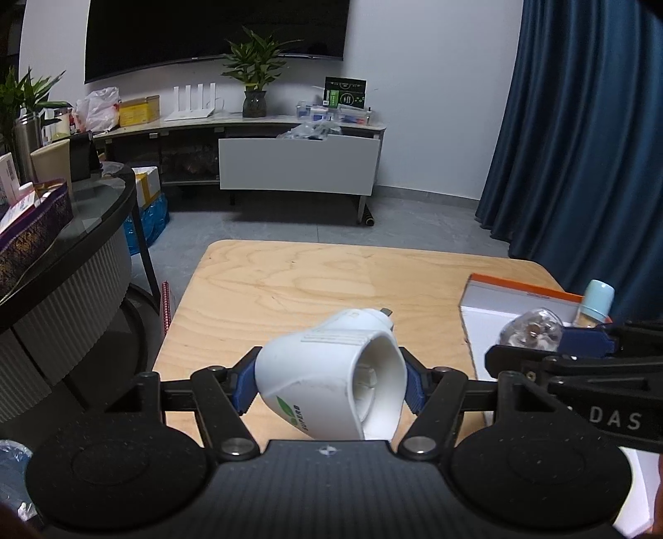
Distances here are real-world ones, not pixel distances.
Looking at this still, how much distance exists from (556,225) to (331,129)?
3.174ft

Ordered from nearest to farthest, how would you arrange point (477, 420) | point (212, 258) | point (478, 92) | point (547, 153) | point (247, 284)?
point (477, 420) → point (247, 284) → point (212, 258) → point (547, 153) → point (478, 92)

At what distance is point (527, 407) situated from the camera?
0.246 ft

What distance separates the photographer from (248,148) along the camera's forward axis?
98.6cm

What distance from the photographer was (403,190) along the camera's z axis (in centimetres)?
162.0

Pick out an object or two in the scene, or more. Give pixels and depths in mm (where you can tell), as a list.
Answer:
- table [290,282]: 360 mm
- blue curtain [580,125]
- white plug adapter [332,379]: 94 mm

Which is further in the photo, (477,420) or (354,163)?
(354,163)

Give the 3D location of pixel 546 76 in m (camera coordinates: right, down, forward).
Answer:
(0.958, -0.918, 0.884)

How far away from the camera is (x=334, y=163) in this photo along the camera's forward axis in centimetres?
105.7

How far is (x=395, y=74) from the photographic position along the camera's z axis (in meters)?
1.21

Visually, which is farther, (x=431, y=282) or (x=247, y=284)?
(x=431, y=282)

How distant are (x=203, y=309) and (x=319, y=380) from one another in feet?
0.81

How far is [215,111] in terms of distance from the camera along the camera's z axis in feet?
4.01

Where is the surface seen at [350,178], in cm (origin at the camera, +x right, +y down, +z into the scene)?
(7.1, -38.7, 110.2)

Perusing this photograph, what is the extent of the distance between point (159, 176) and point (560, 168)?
5.585 feet

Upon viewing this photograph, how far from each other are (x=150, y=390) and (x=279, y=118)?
125.4cm

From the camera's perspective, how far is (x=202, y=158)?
45.00 inches

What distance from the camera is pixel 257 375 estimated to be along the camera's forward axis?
116 millimetres
